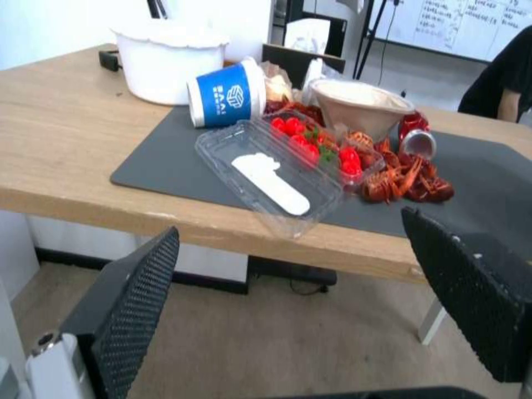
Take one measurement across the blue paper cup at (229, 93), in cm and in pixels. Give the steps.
Real span: about 12.3 cm
Endpoints: (189, 105), (264, 83)
Span in the image = sqrt((264 - 189)^2 + (105 - 83)^2) = 78 px
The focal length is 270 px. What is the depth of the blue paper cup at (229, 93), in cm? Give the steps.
Depth = focal length * real span / span in the image = 270 * 12.3 / 78 = 42.6 cm
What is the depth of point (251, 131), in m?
0.41
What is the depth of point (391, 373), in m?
1.03
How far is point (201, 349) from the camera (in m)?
0.98
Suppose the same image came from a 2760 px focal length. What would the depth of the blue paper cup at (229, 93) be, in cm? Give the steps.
Depth = focal length * real span / span in the image = 2760 * 12.3 / 78 = 435.2 cm
